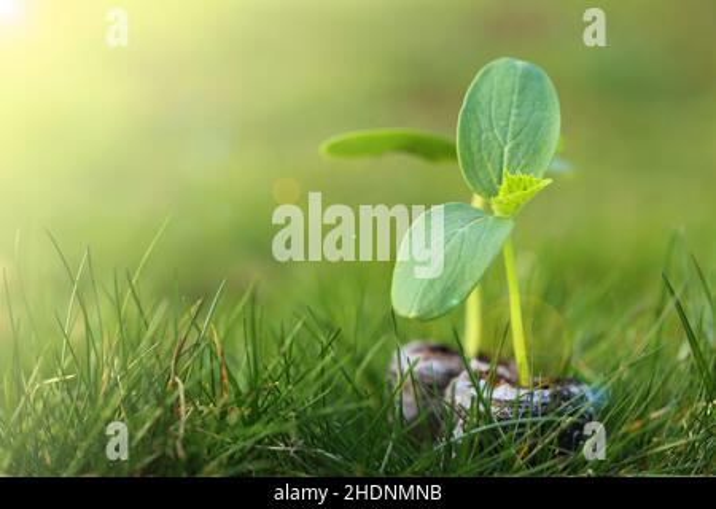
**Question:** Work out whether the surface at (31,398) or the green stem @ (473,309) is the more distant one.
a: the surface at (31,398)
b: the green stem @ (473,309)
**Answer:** b

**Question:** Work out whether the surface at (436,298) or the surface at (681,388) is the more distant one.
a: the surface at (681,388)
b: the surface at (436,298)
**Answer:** a

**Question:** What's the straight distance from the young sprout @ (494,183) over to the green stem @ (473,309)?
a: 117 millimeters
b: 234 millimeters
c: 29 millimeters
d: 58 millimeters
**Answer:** d

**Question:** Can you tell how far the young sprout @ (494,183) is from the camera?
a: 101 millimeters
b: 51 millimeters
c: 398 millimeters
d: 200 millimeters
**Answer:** c

